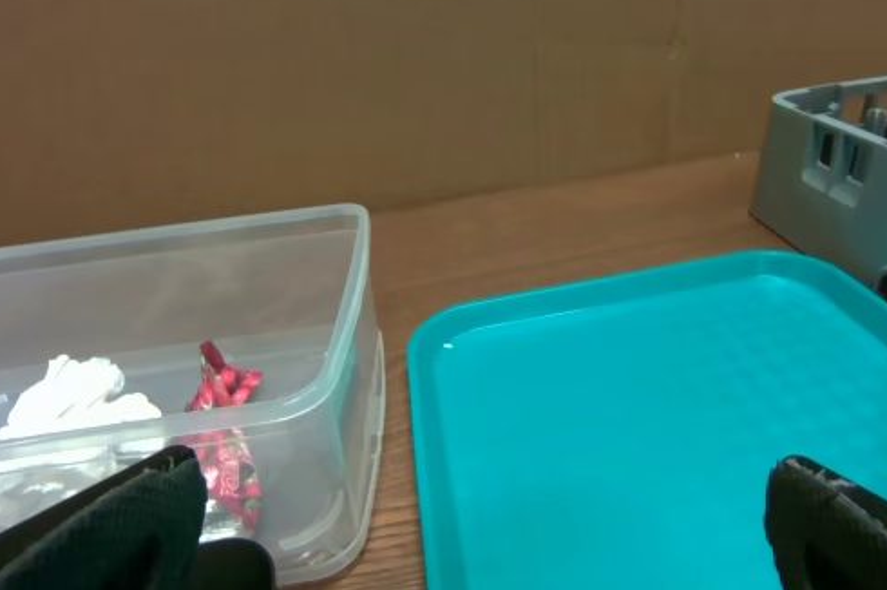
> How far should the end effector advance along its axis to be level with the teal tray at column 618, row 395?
207 millimetres.
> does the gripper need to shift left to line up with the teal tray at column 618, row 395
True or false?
False.
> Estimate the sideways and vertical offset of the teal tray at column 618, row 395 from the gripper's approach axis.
76 millimetres right, 145 millimetres down.
